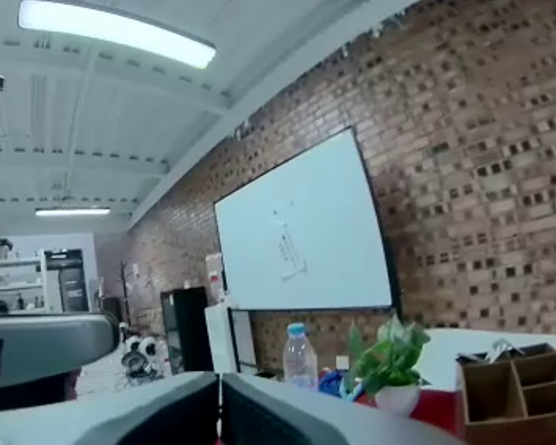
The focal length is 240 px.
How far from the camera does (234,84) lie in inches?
89.62

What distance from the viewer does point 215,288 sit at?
2.002 meters

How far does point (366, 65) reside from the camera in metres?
1.486

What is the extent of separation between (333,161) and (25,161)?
10.954ft

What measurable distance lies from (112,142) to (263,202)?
2.264m

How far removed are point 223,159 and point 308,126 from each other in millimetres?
995

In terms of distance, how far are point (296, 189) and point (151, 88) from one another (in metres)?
1.589

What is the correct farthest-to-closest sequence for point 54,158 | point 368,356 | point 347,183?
point 54,158 → point 347,183 → point 368,356

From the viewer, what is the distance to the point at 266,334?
196.5 centimetres

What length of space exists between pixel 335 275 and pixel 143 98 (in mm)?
2370

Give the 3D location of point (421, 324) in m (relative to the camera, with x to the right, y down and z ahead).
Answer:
(0.838, 0.543, 1.224)

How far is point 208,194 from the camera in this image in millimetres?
2544

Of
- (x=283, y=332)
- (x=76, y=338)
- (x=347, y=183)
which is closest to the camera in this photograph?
(x=76, y=338)

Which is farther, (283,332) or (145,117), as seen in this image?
(145,117)

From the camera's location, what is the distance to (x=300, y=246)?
1.403m

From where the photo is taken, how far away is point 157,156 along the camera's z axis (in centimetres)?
307.1

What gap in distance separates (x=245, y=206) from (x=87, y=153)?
2464mm

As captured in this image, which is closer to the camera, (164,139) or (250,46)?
(250,46)

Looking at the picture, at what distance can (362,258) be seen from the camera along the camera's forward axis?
117.0 cm

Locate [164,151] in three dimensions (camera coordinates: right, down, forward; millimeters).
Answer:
(-1541, -1033, 3020)

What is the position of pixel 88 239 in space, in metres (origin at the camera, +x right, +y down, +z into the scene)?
(-4.689, 0.318, 4.708)

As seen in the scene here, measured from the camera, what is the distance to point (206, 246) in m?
2.558

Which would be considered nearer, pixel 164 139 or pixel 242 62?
pixel 242 62
